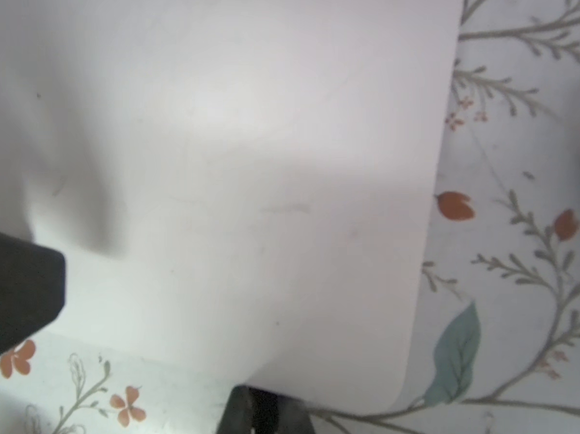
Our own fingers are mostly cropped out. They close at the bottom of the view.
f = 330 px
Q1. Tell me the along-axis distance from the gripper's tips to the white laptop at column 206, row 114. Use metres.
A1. 0.024 meters.

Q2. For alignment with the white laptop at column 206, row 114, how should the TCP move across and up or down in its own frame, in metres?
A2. 0.016 meters to the left; 0.073 meters up.

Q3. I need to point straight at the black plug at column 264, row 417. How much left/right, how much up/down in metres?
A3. 0.001 meters to the left; 0.005 meters down.

